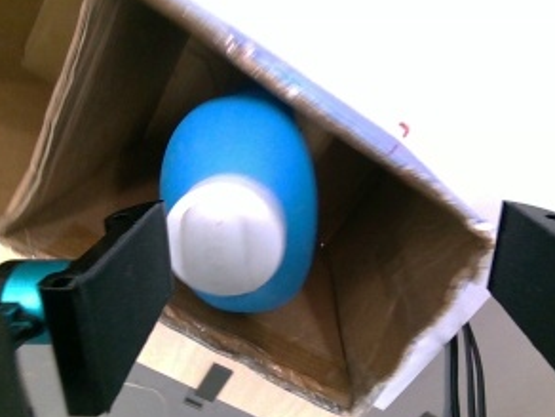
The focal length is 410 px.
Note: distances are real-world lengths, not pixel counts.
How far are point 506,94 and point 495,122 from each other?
0.02m

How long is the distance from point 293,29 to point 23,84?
0.578 ft

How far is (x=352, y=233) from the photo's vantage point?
27.2cm

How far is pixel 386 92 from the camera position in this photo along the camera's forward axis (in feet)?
0.92

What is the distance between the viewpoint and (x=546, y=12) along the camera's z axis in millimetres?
259

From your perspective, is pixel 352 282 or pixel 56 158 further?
pixel 352 282

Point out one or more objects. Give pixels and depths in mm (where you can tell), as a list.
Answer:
- brown box wall [396,280]: 188 mm
- bottle [238,210]

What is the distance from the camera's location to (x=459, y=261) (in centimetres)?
15.0

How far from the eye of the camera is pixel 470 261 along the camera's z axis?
0.14 m

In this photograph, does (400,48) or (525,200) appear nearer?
(400,48)

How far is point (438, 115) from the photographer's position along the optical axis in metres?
0.28

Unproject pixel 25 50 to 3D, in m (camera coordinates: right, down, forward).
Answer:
(-0.172, -0.108, 0.290)

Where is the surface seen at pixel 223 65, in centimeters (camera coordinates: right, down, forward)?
(-3.6, -9.5, 28.0)

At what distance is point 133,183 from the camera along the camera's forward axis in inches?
9.20

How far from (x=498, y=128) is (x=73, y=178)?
26.9 cm

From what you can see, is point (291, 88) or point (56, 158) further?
point (56, 158)

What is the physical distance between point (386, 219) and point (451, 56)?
0.13 m

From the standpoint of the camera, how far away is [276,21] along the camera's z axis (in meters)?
0.27
